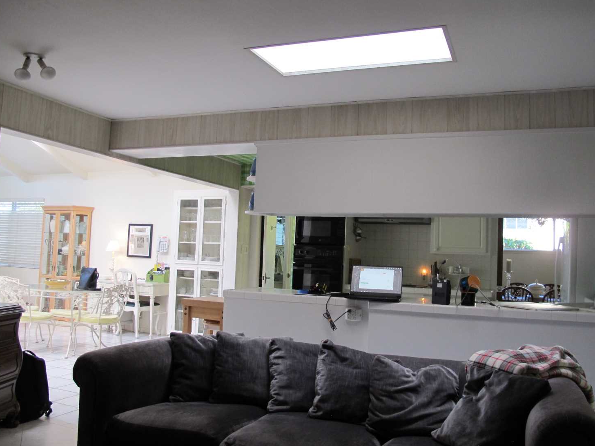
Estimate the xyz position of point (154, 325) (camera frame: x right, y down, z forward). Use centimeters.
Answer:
(-221, 159, 821)

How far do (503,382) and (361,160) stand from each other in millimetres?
2438

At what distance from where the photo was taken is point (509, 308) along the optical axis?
3.89m

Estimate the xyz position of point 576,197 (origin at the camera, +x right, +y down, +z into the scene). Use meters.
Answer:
(2.00, -0.18, 3.80)

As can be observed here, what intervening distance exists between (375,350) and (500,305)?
106 cm

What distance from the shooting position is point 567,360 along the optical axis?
2.44 m

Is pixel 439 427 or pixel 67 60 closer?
pixel 439 427

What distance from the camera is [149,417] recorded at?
2.70 meters

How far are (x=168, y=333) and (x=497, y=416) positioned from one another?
6.58 metres

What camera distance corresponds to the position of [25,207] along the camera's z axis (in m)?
9.70

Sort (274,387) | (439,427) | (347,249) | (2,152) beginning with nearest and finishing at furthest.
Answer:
1. (439,427)
2. (274,387)
3. (347,249)
4. (2,152)

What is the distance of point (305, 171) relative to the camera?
4508 millimetres

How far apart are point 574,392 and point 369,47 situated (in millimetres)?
2203

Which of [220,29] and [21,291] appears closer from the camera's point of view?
[220,29]

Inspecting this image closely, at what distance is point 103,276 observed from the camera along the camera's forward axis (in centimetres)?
863

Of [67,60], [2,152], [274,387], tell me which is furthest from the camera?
[2,152]

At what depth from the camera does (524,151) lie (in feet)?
12.8

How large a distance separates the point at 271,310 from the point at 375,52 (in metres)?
2.28

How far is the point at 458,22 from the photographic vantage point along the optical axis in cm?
279

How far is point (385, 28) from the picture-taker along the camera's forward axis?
2922mm

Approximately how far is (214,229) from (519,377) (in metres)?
6.06

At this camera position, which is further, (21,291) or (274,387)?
(21,291)

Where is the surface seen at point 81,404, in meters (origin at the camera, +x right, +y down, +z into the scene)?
(-1.12, 0.94, 2.76)
